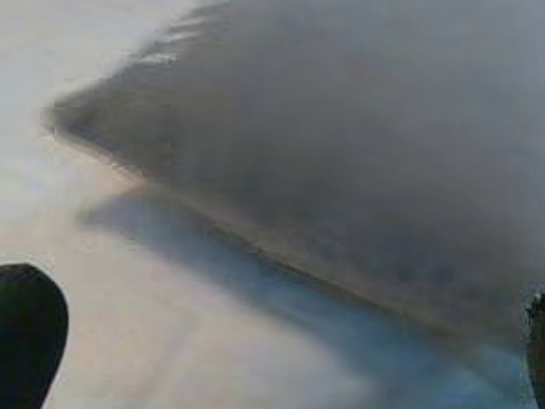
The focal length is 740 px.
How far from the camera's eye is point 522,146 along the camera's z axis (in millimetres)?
292

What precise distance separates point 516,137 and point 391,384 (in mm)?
142

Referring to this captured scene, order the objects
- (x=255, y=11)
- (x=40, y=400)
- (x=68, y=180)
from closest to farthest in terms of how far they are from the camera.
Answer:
1. (x=40, y=400)
2. (x=255, y=11)
3. (x=68, y=180)

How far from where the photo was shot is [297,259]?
32.9 centimetres

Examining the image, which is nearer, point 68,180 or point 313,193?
point 313,193

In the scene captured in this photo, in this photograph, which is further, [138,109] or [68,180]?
[68,180]

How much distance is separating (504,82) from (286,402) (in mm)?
173

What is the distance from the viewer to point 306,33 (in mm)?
327

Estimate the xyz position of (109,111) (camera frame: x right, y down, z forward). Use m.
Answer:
(-0.076, -0.043, 0.348)

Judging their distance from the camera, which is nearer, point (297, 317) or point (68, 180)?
point (297, 317)

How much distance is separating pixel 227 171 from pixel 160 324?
3.61 inches

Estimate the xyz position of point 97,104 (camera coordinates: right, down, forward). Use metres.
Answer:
(-0.083, -0.047, 0.352)

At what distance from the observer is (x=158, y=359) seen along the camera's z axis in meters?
0.353

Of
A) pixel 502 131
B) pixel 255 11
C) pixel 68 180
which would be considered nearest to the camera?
pixel 502 131

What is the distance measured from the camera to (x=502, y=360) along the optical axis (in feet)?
1.273

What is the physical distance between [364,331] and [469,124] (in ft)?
0.405

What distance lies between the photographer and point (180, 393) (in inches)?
13.59

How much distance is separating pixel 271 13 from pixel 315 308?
0.142 meters

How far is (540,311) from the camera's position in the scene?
102 mm

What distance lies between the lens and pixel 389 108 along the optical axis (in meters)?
0.301

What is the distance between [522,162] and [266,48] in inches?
4.59

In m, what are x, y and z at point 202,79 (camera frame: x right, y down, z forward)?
(-0.031, -0.054, 0.330)

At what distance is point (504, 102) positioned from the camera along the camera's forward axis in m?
0.301
